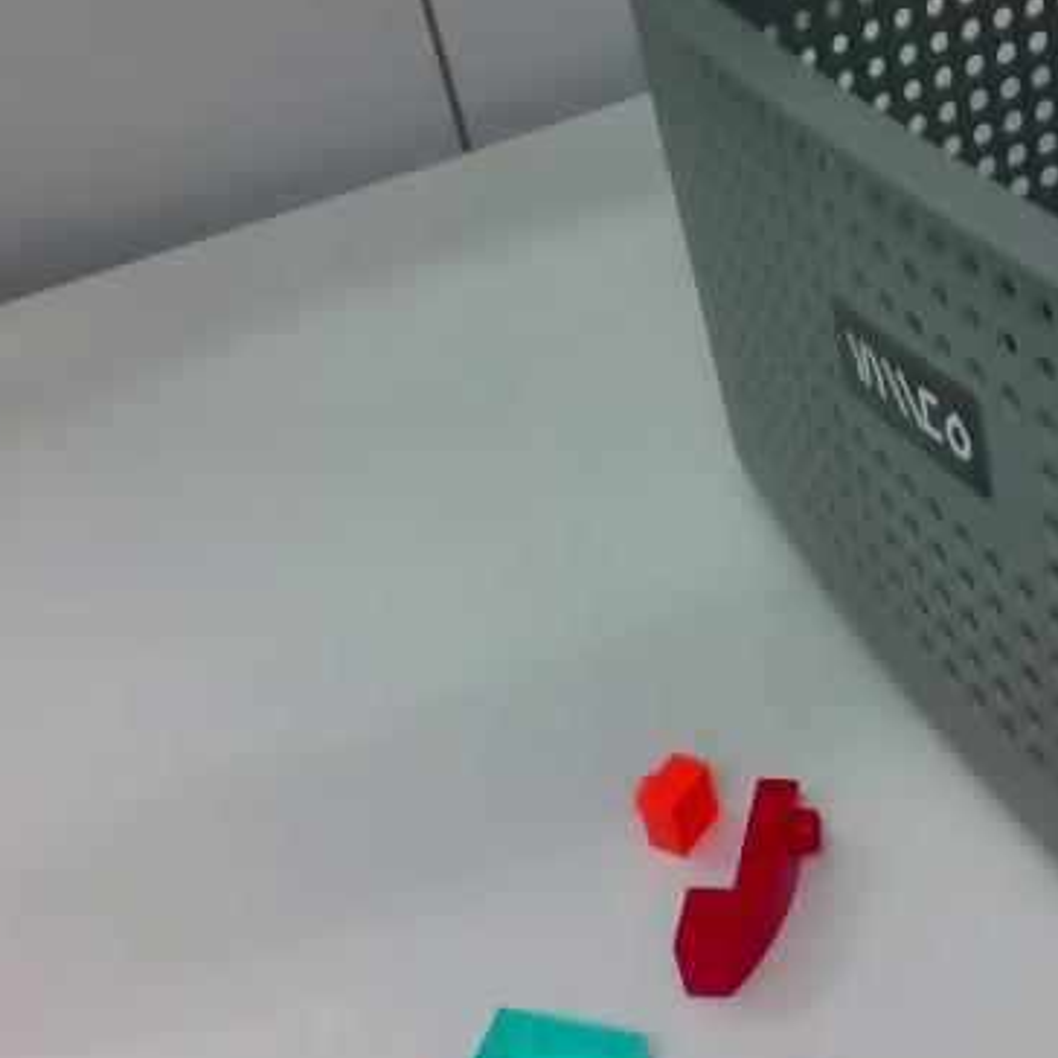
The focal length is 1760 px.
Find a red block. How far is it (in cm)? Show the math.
Location: (728, 925)
Opposite edges: (684, 987), (801, 807)
Apparent size = sqrt((801 - 684)^2 + (987 - 807)^2) = 215 px
Real size: about 4.6 cm
Depth = focal length * real size / apparent size = 1760 * 4.6 / 215 = 37.7 cm
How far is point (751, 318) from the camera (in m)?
0.405
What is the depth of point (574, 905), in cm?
38.2
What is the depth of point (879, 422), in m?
0.344
